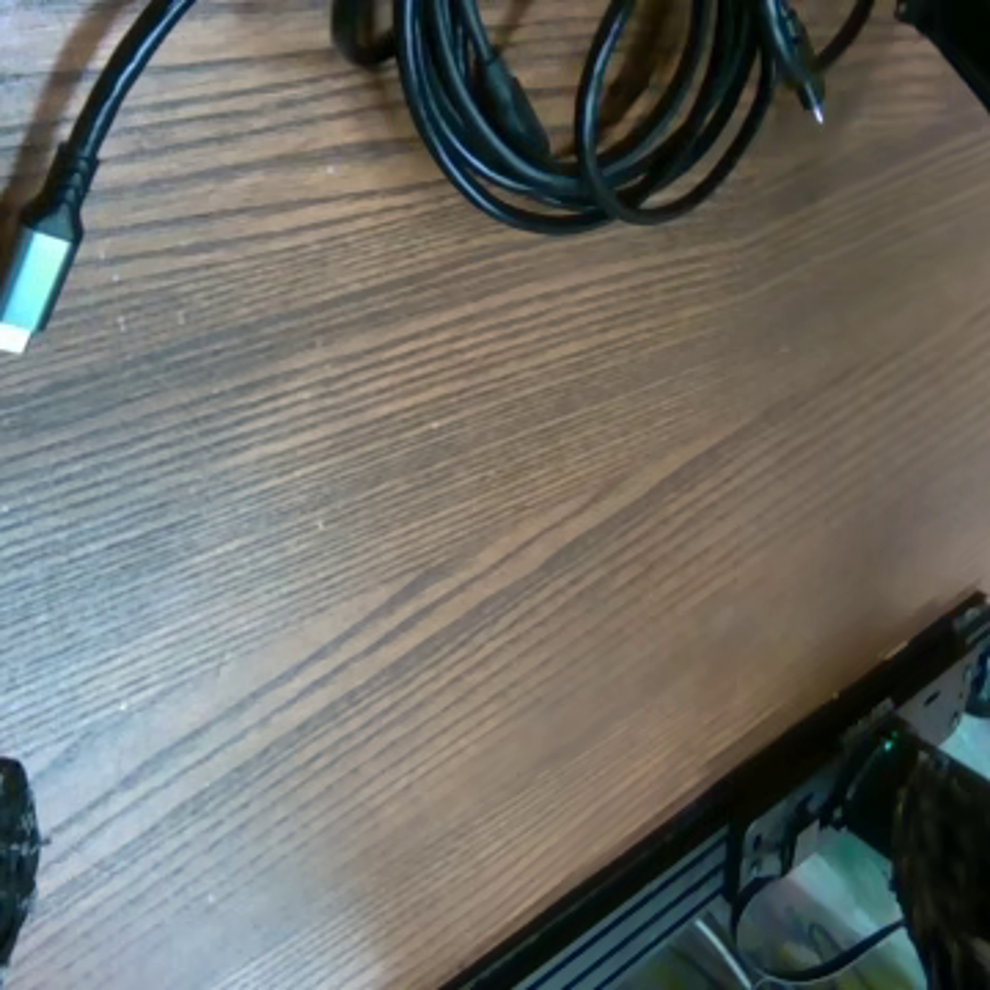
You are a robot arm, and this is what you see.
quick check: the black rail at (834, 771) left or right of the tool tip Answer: right
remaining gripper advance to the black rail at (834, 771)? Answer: 0.274 m
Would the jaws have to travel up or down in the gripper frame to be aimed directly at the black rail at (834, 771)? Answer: down
